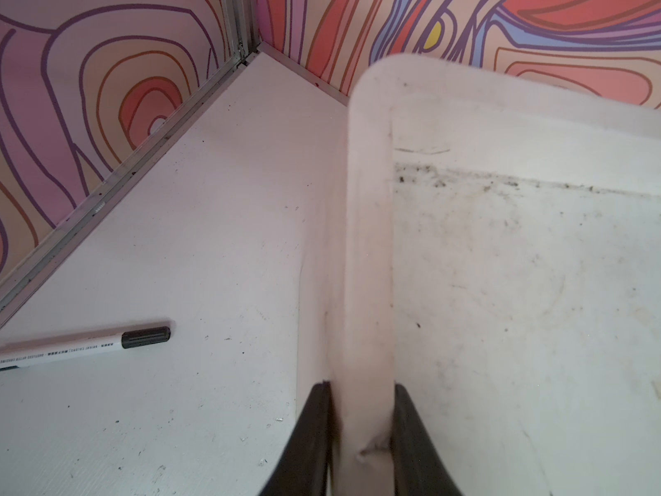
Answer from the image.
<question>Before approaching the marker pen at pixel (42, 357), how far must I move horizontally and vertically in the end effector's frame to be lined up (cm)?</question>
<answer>The sideways and vertical offset from the gripper's axis to the marker pen at pixel (42, 357) is 28.9 cm left and 11.4 cm down.</answer>
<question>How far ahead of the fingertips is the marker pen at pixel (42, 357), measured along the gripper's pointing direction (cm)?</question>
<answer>12.1 cm more.</answer>
